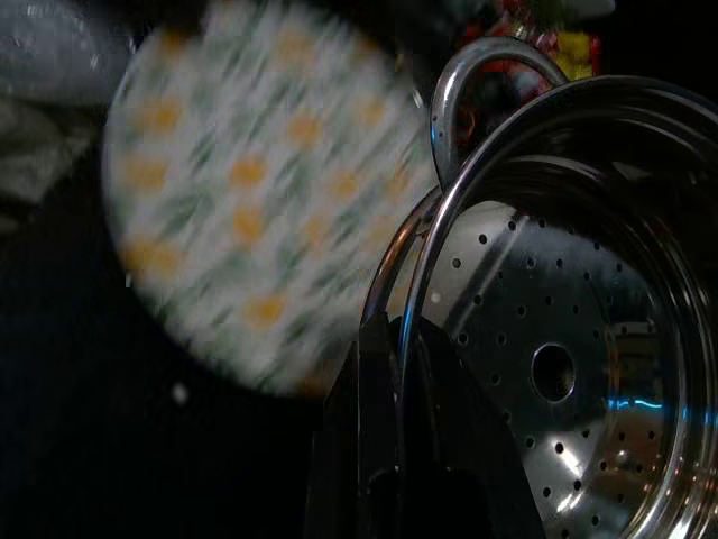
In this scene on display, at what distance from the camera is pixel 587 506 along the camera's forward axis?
0.170 meters

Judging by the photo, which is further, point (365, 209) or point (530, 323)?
point (365, 209)

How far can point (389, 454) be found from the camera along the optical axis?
0.065 metres

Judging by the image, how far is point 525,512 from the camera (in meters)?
0.062

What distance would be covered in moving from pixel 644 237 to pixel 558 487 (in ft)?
0.339

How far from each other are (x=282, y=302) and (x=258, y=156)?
0.084 m

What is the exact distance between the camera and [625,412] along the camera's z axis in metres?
0.176

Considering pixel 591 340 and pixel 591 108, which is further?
pixel 591 340

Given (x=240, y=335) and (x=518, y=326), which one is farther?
(x=240, y=335)

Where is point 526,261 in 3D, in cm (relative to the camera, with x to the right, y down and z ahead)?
(6.2, 0.0, 16.9)

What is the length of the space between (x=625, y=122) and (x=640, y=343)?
0.089 meters

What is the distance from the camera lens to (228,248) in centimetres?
23.7

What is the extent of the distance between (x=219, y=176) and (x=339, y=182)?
7.3 centimetres

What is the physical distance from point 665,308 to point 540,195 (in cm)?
7.4

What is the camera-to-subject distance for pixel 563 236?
0.573 ft

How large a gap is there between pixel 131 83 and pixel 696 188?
0.835 feet

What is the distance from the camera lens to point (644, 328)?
182 millimetres

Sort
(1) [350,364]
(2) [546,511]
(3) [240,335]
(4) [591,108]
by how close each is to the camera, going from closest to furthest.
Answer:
(1) [350,364] < (4) [591,108] < (2) [546,511] < (3) [240,335]

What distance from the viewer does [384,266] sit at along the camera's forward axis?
12.1 cm

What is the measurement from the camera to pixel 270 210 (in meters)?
0.254

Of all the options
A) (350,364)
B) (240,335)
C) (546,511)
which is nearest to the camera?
(350,364)

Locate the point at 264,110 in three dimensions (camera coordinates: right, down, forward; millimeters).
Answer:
(-57, -88, 264)

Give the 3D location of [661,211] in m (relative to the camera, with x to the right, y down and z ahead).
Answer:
(0.115, -0.019, 0.172)
